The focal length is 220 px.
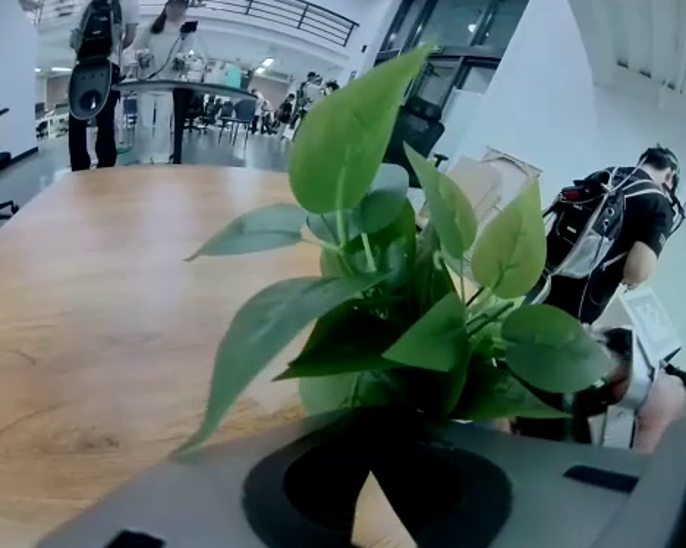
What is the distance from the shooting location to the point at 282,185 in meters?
0.630

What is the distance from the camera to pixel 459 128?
9.086 ft

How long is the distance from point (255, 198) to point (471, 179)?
2534 millimetres

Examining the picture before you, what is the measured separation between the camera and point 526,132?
1765 millimetres

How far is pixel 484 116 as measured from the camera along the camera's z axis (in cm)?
215.3

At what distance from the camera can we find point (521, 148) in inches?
72.75

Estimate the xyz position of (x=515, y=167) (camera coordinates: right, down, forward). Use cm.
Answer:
(180.0, -120.8, 189.6)

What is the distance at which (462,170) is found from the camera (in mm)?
2306

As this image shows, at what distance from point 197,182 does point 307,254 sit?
0.389m

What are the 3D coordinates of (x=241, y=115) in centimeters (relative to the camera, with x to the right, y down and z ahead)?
(-166.2, -257.0, 312.2)

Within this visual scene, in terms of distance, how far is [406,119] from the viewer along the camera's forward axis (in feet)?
6.075

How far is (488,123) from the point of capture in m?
2.122

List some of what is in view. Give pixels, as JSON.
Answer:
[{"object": "foliage", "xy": [403, 308]}]
